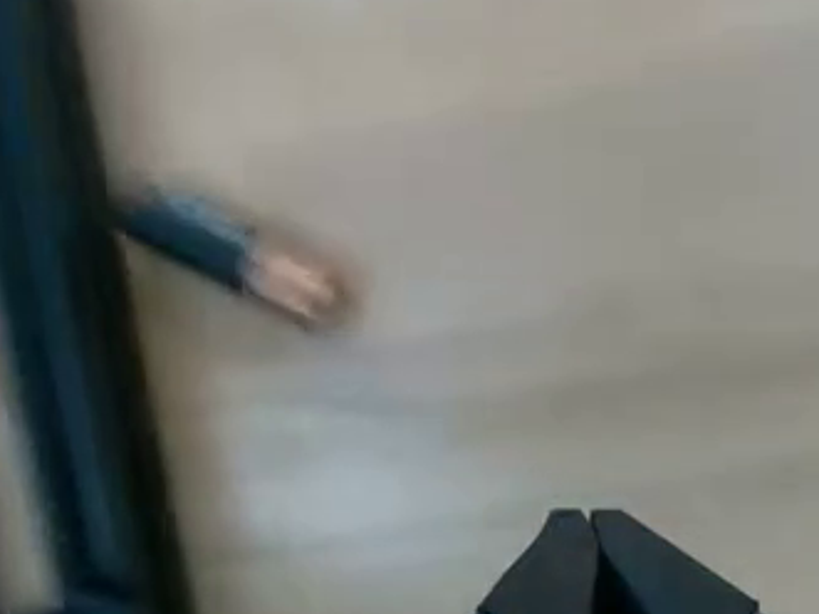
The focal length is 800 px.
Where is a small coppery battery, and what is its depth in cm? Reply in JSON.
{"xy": [256, 258], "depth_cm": 17.4}
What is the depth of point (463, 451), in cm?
17.1
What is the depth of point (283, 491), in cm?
18.0
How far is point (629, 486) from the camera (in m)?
0.17
